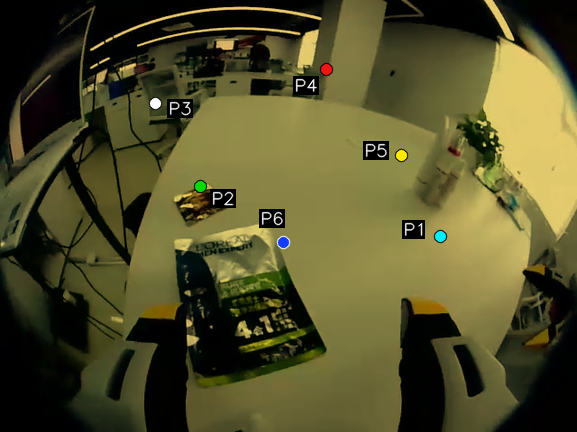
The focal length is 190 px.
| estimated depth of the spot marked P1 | 0.264 metres |
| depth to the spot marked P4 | 2.074 metres |
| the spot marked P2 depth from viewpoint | 0.262 metres |
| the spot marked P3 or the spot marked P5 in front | the spot marked P5 |
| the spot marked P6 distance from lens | 0.217 metres |
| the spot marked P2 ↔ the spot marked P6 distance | 0.154 metres |
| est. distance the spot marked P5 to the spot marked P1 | 0.323 metres |
